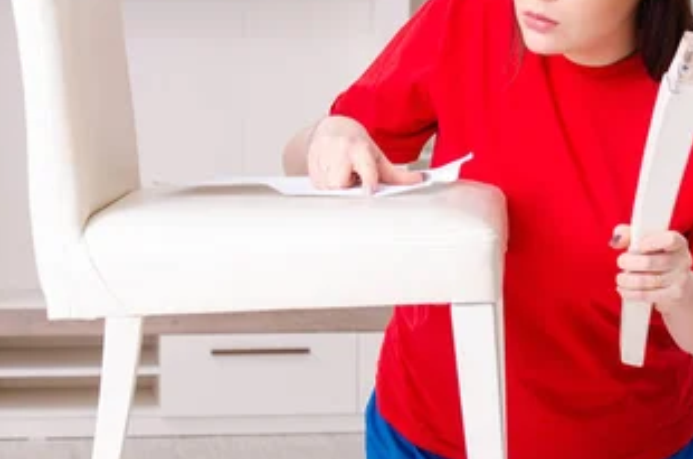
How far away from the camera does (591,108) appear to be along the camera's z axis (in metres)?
1.85

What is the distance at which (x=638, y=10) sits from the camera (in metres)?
1.83

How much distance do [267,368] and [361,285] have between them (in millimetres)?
3461

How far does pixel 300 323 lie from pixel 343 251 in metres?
3.47

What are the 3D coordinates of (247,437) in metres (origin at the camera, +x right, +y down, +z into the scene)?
(-0.27, 0.57, 4.86)

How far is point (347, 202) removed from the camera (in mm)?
1479

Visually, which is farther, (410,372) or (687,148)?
(410,372)

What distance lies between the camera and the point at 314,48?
16.6 feet

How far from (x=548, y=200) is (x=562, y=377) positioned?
0.70 ft

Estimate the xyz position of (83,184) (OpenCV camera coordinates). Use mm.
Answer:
(-218, -37, 1455)

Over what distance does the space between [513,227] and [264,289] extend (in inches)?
19.7

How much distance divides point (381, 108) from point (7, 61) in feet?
10.4

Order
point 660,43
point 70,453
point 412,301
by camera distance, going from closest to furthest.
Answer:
1. point 412,301
2. point 660,43
3. point 70,453

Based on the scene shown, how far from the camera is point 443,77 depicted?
1942 millimetres

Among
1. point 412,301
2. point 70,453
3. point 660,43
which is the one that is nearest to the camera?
point 412,301

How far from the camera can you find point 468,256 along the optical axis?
1422mm

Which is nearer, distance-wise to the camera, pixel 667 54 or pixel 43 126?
pixel 43 126

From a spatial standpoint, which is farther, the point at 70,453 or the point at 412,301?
the point at 70,453

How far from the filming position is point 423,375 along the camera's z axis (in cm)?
202

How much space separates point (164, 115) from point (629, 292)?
3616 millimetres

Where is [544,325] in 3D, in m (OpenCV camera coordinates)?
(0.21, 0.10, 1.90)

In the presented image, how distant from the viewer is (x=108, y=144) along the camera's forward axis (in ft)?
5.17

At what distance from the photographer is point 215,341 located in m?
4.82
